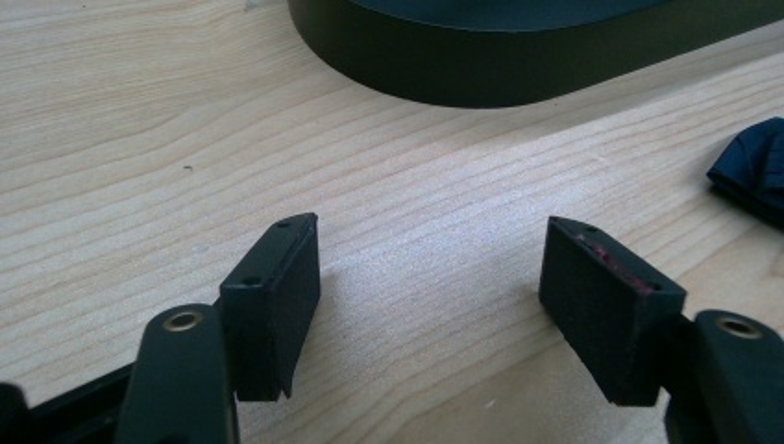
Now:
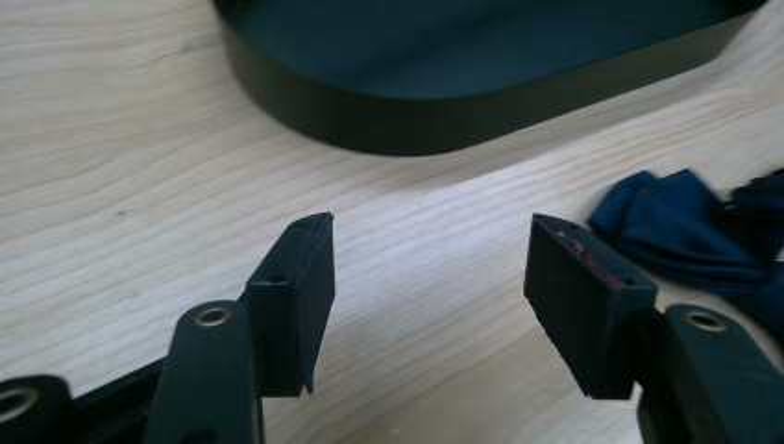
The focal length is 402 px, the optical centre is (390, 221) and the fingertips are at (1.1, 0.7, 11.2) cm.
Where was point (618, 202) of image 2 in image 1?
[750, 150]
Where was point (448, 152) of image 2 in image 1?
[532, 103]
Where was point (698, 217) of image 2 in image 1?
out of view
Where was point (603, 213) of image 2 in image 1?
[728, 164]
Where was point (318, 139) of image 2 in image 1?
[387, 92]
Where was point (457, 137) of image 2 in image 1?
[541, 87]
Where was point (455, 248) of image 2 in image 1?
[548, 204]
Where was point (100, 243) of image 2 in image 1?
[169, 197]
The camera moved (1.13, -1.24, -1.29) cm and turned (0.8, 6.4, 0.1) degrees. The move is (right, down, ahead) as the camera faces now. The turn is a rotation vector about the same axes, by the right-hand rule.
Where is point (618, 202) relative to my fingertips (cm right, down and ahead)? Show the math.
Same point in image 1: (750, 150)
Lens distortion: small
Corrected for the turn = (750, 150) rotated by (-0.8, -6.4, -0.1) degrees = (675, 161)
Disparity in x = 675 − 618 = 57 px
Pixels from centre = 675 − 390 = 285 px
Depth = (focal length × move right − pixels from centre × move ahead) / disparity = (402 × 1.13 − 285 × (-1.29)) / 57 = (454.26 − (-367.65)) / 57 = 821.91 / 57 = 14.4 cm
Right of the camera = (x − centre x) × depth / focal length = (618 − 390) × 14.4 / 402 = 8.2 cm
Down from the camera = (y − centre y) × depth / focal length = (202 − 221) × 14.4 / 402 = -0.7 cm
Offset = (right, down, depth) − fingertips = (8.2, -0.7, 14.4) − (1.1, 0.7, 11.2) = (7.1, -1.4, 3.2) cm
Would the fingertips close on that exact spot? no
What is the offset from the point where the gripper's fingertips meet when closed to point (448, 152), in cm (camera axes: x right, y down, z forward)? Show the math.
Same point in image 1: (532, 103)
Lens distortion: small
Corrected for the turn = (532, 103) rotated by (-0.8, -6.4, -0.1) degrees = (483, 113)
Disparity in y = 113 − 152 = -39 px
Pixels from centre = 113 − 221 = -108 px
Depth = (focal length × move down − pixels from centre × move ahead) / disparity = (402 × (-1.24) − (-108) × (-1.29)) / (-39) = (-498.48 − 139.32) / (-39) = -637.8 / (-39) = 16.4 cm
Right of the camera = (x − centre x) × depth / focal length = (448 − 390) × 16.4 / 402 = 2.4 cm
Down from the camera = (y − centre y) × depth / focal length = (152 − 221) × 16.4 / 402 = -2.8 cm
Offset = (right, down, depth) − fingertips = (2.4, -2.8, 16.4) − (1.1, 0.7, 11.2) = (1.3, -3.5, 5.2) cm
Would the fingertips close on that exact spot? no
